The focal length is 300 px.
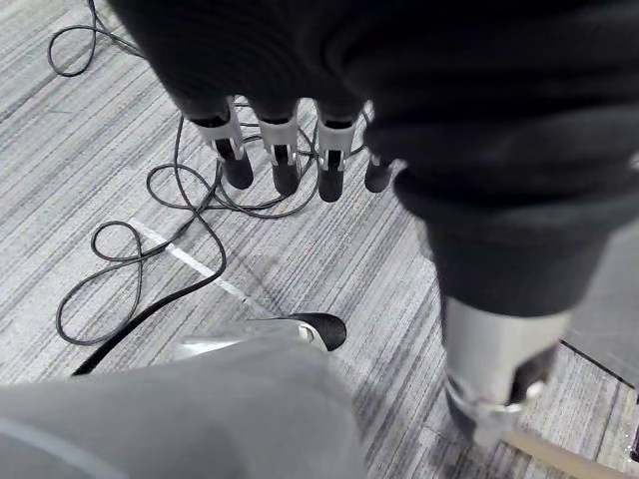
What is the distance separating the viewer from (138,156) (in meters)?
0.59

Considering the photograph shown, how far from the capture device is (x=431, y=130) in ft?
0.29

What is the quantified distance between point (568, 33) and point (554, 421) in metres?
0.69

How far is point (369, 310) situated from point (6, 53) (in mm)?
913

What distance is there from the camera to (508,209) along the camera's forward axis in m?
0.09

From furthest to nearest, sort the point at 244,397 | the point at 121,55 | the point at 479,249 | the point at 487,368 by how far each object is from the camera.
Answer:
1. the point at 121,55
2. the point at 244,397
3. the point at 487,368
4. the point at 479,249

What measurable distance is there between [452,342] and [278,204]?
0.52 m

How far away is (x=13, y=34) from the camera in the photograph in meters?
0.63

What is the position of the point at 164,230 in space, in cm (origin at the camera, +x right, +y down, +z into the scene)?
(-30.5, -3.3, 56.5)

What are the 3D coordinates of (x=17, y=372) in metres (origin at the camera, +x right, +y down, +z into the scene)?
(-0.486, 0.196, 0.468)

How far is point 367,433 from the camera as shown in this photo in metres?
0.51

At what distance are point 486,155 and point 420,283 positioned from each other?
21.19 inches

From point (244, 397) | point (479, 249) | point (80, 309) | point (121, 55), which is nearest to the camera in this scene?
point (479, 249)

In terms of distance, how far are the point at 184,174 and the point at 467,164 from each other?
61.8cm

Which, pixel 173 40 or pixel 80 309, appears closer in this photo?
pixel 173 40

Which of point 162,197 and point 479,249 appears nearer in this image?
point 479,249

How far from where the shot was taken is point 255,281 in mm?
560

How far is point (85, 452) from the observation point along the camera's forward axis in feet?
0.32

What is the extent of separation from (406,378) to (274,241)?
1.138ft

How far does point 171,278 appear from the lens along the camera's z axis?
54.5 centimetres

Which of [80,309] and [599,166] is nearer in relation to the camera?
[599,166]

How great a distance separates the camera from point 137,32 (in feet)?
0.34

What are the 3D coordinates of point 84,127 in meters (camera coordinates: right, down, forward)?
(-0.477, -0.235, 0.595)
